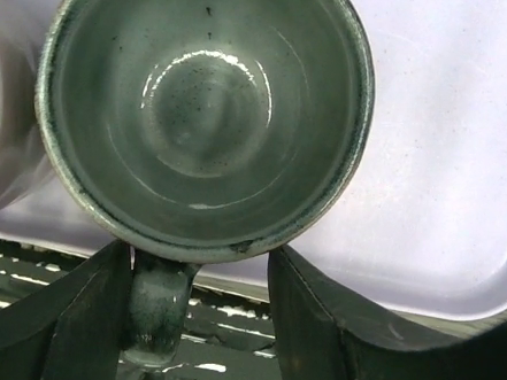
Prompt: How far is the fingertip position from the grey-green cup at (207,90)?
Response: 5.2cm

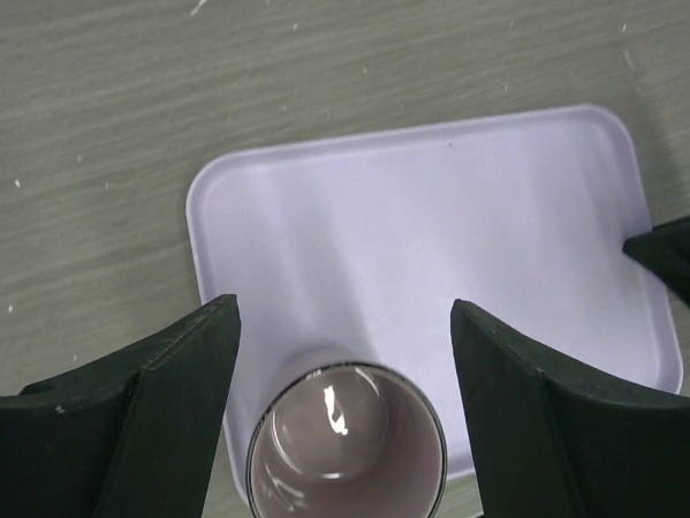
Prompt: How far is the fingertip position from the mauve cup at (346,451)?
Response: 15.7cm

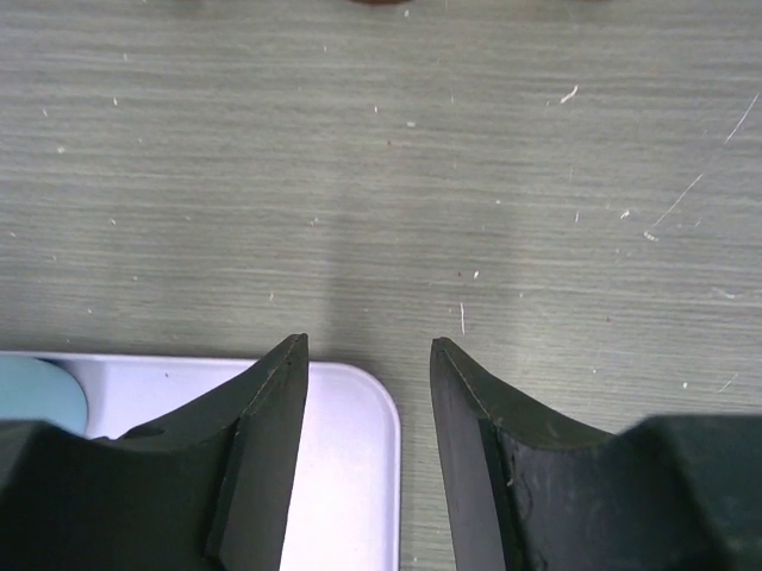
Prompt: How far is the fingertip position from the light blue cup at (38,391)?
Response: 19.6cm

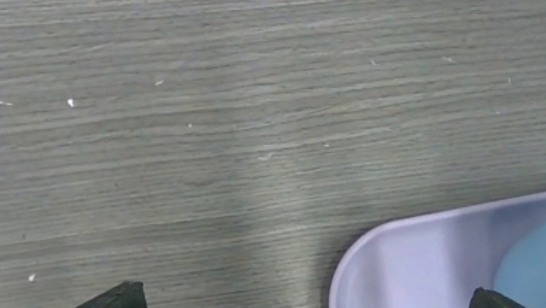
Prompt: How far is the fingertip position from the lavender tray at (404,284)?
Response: 9.8cm

